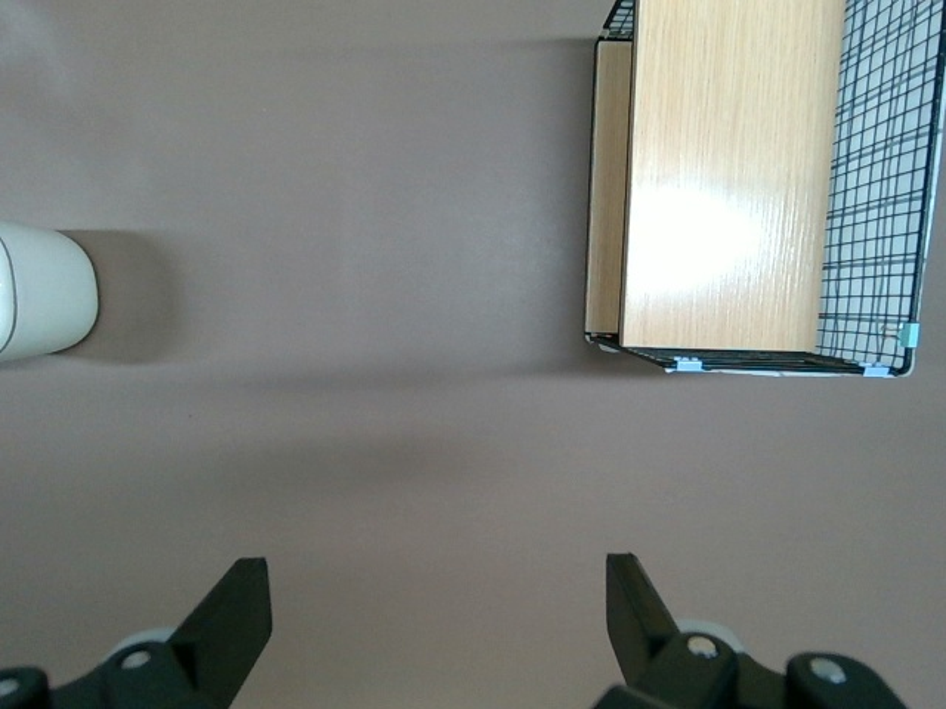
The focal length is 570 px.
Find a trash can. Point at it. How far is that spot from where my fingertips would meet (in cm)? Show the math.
Where the fingertips would meet: at (444, 551), depth ≈ 15.5 cm
Trash can: at (43, 290), depth ≈ 50.3 cm
Forward = object depth - fingertip depth = 50.3 - 15.5 = 34.8 cm
Right of the fingertips ≈ -38.0 cm
Down from the fingertips ≈ -11.2 cm
Straight-line distance = √(forward² + right² + down²) = √(34.8² + (-38.0)² + (-11.2)²) = 52.7 cm
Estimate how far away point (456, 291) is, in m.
0.594
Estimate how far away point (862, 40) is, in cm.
40.8
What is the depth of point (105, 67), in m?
0.566
